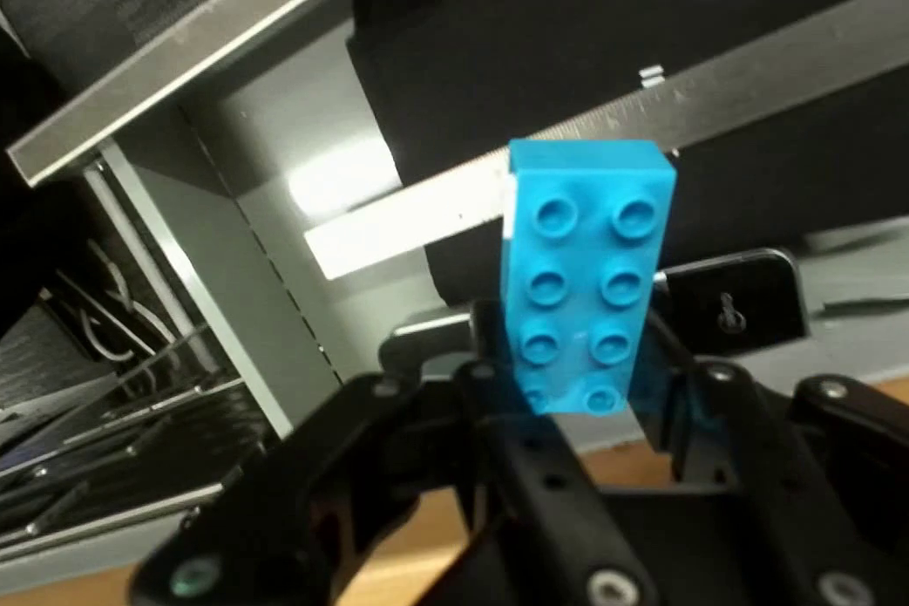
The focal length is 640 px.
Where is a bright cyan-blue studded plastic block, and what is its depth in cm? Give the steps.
Position in the image: (585, 262)
Edge pixels: (576, 412), (593, 141)
Size in pixels = √((593 - 576)² + (412 - 141)²) = 272 px
Real size ≈ 6.6 cm
Depth = focal length × real size / size in pixels = 640 × 6.6 / 272 = 15.5 cm
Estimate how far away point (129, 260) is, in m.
1.49
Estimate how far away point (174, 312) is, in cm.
148.7
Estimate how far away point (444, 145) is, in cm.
31.3
